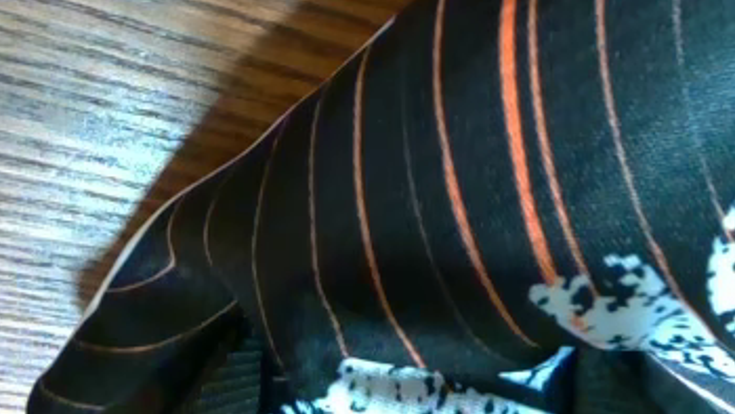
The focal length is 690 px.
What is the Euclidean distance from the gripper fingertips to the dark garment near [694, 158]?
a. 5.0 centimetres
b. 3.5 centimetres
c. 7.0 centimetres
a
